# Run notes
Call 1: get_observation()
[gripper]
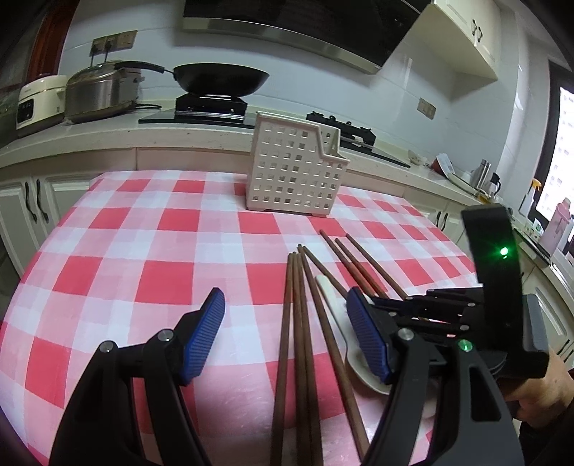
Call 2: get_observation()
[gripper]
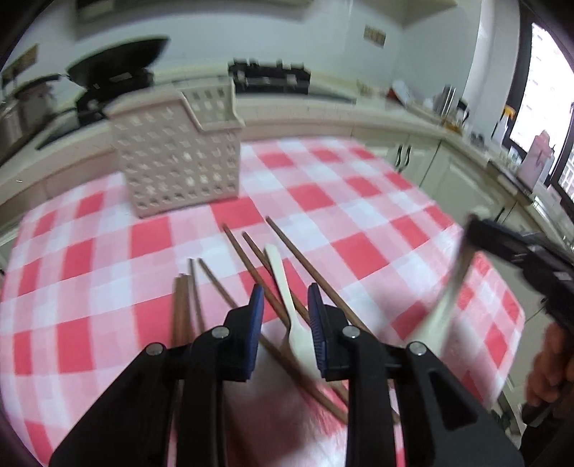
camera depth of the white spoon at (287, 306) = 7.6 inches
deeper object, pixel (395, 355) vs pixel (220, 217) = pixel (220, 217)
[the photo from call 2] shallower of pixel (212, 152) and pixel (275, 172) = pixel (212, 152)
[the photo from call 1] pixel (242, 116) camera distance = 22.3 inches
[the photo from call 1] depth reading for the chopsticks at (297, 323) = 7.4 inches
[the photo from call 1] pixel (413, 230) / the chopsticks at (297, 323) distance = 14.8 inches
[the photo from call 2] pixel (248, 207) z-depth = 11.2 inches
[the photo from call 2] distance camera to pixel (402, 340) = 7.1 inches
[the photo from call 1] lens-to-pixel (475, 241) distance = 3.3 inches
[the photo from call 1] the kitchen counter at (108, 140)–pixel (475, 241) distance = 21.6 inches
